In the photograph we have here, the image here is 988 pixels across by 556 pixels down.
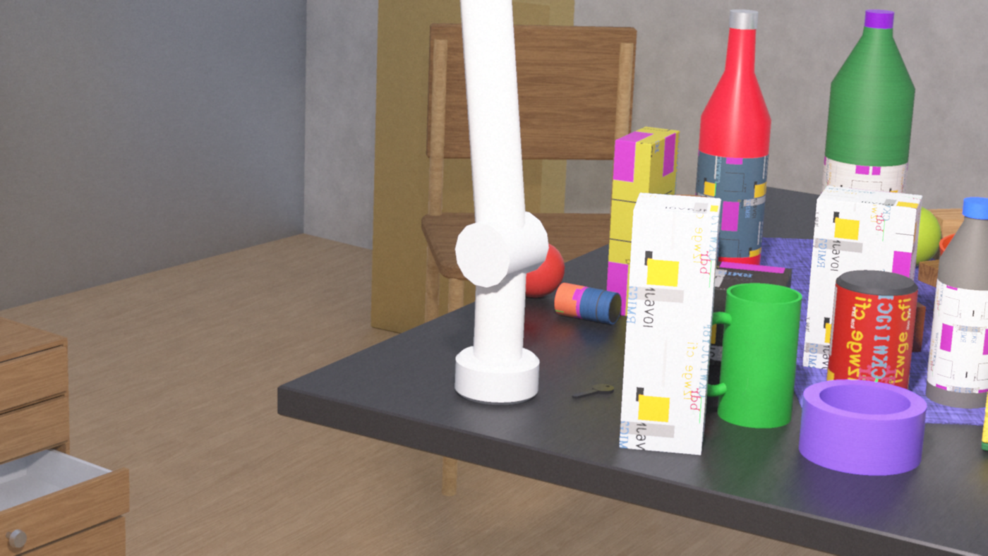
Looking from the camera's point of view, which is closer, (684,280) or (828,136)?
(684,280)

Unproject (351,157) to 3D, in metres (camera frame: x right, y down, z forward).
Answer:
(-0.401, -0.339, 5.404)

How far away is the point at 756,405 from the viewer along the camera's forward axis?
166.5 centimetres

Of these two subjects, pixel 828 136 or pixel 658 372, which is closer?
pixel 658 372

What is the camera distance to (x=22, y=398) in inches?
119.86

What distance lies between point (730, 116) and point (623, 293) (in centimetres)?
22.7

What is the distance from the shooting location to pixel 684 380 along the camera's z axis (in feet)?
5.197

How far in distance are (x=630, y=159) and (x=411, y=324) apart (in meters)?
2.732

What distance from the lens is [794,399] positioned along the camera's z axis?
5.734 ft

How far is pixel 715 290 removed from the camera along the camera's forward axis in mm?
1811

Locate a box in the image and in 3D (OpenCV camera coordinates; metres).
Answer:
[669, 322], at (0.144, 0.037, 1.573)

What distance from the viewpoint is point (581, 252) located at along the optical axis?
3.679m

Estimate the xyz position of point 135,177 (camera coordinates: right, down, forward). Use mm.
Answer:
(-936, -262, 4996)

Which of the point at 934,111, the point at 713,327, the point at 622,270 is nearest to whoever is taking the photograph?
the point at 713,327

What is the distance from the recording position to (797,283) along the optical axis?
2127 millimetres

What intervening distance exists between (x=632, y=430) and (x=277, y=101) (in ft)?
12.772

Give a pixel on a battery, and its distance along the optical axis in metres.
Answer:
(588,303), 1.946 metres

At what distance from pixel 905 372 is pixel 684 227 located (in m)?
0.315

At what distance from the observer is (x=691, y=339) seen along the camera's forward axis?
5.164 ft
